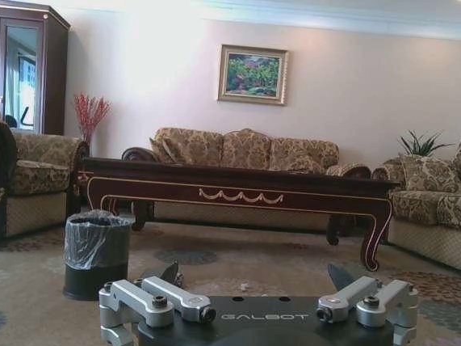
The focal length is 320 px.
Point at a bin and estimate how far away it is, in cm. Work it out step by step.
Position in the image: (95, 251)
Edge pixels: (63, 252), (128, 258)
Apparent size = √((128 - 63)² + (258 - 252)²) = 65 px
True size ≈ 22.0 cm
Distance = focal length × true size / apparent size = 320 × 22.0 / 65 = 108.3 cm
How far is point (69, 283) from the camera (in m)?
1.093
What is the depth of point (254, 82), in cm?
371.6
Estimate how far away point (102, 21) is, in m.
3.648
